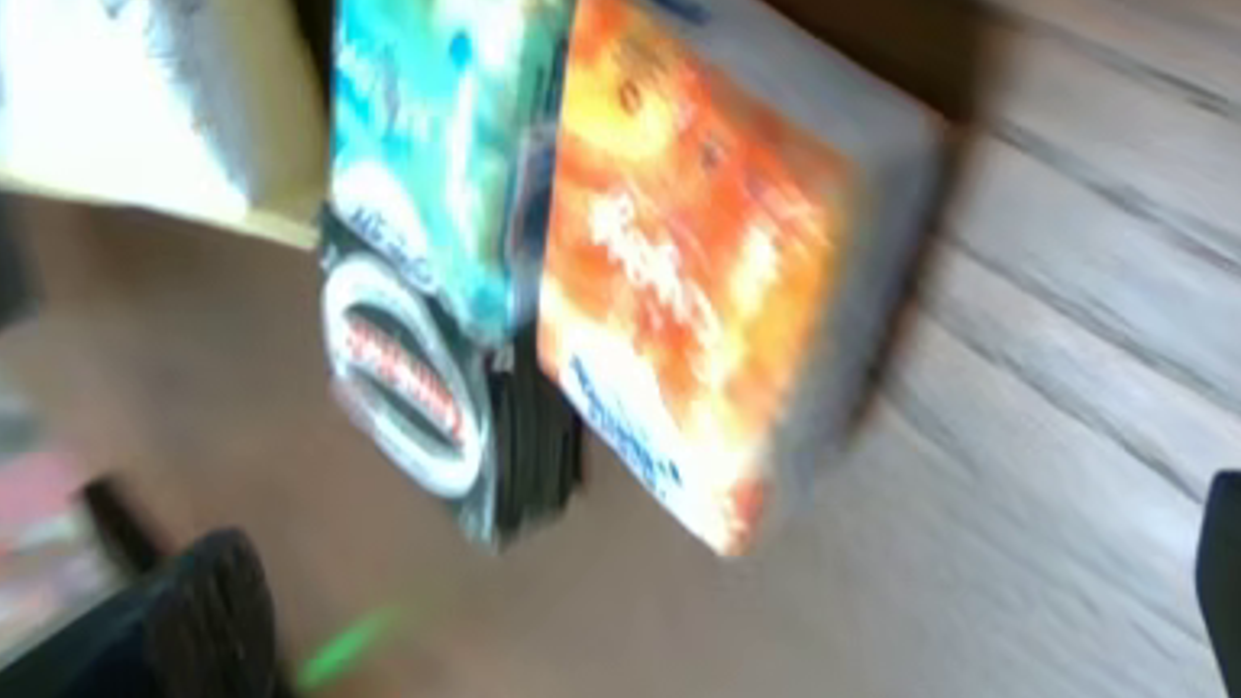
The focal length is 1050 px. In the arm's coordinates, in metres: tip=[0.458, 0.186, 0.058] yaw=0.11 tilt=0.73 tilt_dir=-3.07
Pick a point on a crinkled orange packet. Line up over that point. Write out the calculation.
Crinkled orange packet: pixel (751, 159)
Going straight down, the gripper lands at: (1039, 314)
Gap right in the image ≈ -0.029 m
Gap up in the image ≈ 0.022 m
Image right, in the arm's axes = (cos(yaw), sin(yaw)) = (cos(0.11), sin(0.11)) = (0.994, 0.110)
Image up, in the arm's axes = (-sin(yaw), cos(yaw)) = (-0.110, 0.994)
Move = gap right × image right + gap up × image up = -0.029 × (0.994, 0.110) + 0.022 × (-0.110, 0.994) = (-0.031, 0.019) m
New position = tip + move = (0.458, 0.186) + (-0.031, 0.019) = (0.427, 0.205) m
Distance to move = √((-0.031)² + 0.019²) = 0.036 m
Already lined up (within 0.02 m)? 0.036 ≥ 0.02, so no
